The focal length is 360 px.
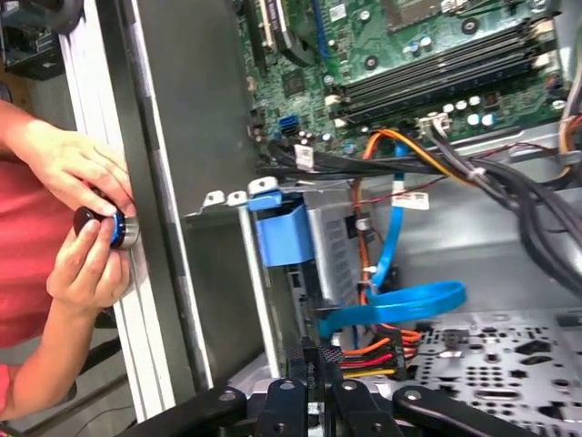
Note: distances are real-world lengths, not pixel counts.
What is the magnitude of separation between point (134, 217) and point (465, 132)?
0.39 meters

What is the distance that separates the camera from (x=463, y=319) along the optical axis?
0.30 m

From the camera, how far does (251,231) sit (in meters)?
0.21

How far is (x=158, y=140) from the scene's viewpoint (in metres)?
0.21

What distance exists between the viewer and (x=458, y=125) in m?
0.27

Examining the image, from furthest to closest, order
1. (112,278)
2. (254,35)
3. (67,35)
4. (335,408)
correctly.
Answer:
(67,35)
(112,278)
(254,35)
(335,408)

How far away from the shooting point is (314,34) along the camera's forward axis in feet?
0.99

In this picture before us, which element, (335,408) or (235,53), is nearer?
(335,408)

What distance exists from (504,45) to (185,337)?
11.44 inches

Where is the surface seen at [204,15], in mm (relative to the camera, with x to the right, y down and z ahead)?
(-71, -174, 301)

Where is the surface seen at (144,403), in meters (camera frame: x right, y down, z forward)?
(-0.202, 0.252, 0.499)

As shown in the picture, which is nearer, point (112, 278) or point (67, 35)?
point (112, 278)

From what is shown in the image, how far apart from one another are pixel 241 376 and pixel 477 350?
6.52 inches

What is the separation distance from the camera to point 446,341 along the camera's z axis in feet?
0.87

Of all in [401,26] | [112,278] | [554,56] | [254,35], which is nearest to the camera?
[554,56]

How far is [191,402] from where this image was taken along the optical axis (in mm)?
103

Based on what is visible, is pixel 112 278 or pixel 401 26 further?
pixel 112 278

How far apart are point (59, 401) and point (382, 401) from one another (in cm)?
64.8

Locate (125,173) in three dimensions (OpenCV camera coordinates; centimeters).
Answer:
(-20.7, -6.2, 45.3)

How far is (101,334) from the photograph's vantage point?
3.460 ft

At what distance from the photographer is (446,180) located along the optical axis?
0.30 m

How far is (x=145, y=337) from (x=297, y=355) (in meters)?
0.40

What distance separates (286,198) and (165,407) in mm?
415
